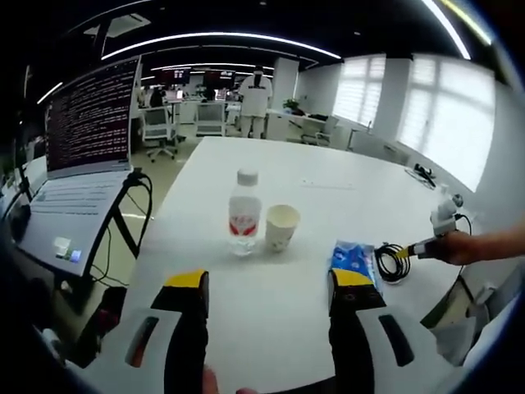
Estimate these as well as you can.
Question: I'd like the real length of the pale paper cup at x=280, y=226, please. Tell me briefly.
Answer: Around 3.8 in long.

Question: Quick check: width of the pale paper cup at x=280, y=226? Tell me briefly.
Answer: Approximately 2.3 in.

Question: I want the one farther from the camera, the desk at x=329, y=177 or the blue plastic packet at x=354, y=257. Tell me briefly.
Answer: The desk is deeper.

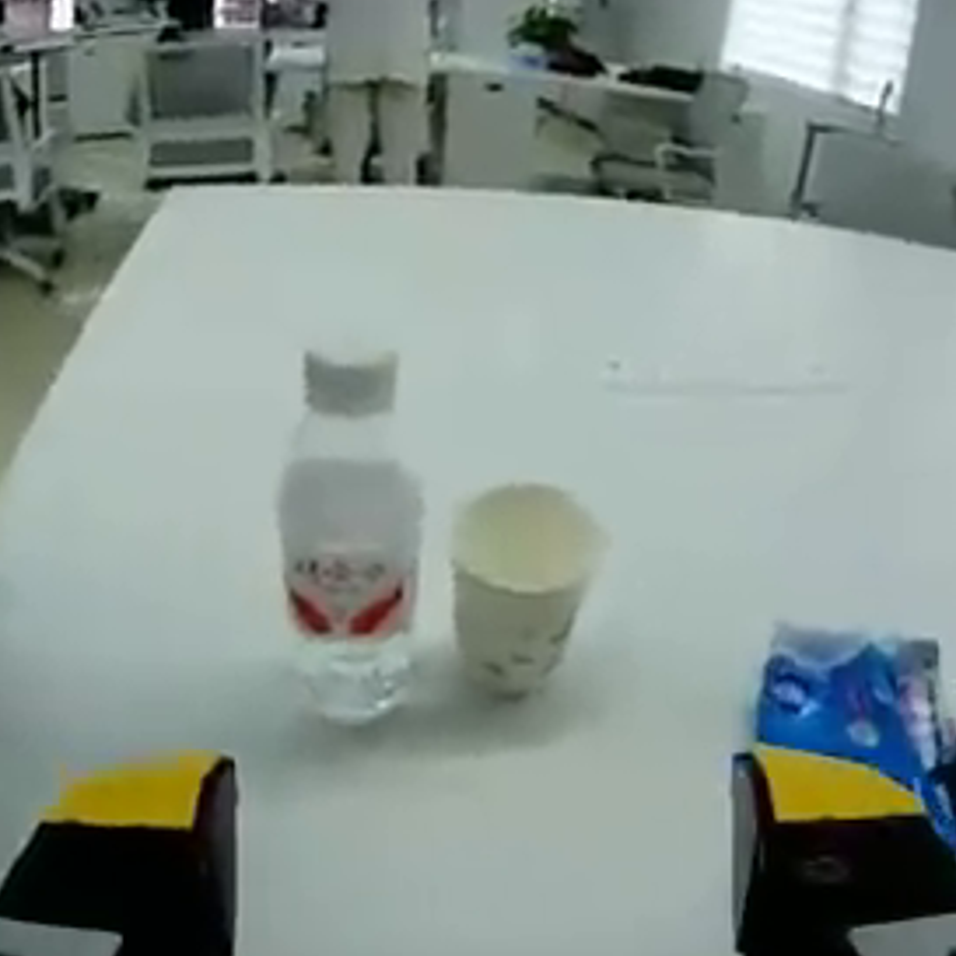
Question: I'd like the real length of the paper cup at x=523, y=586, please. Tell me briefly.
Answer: Around 4.0 in long.

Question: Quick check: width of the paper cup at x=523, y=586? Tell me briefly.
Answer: Approximately 2.2 in.

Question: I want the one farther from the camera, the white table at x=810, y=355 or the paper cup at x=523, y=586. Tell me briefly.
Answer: The white table is deeper.

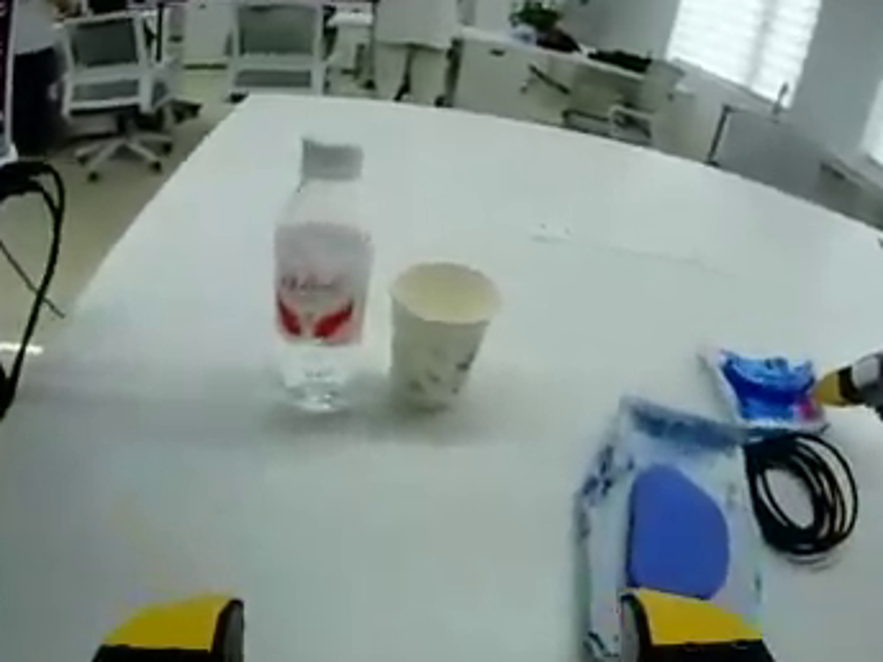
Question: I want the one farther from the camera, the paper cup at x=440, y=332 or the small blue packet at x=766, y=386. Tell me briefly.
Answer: The small blue packet is deeper.

